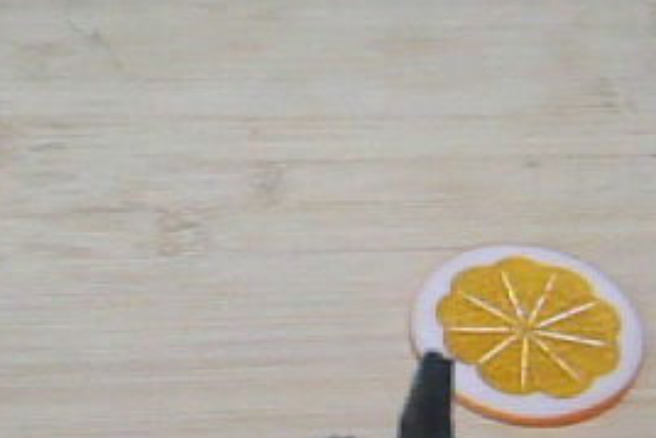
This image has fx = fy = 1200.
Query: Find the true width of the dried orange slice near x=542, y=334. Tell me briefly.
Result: Somewhere near 57 millimeters.
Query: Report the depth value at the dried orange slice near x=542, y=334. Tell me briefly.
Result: 299 millimeters from the camera.
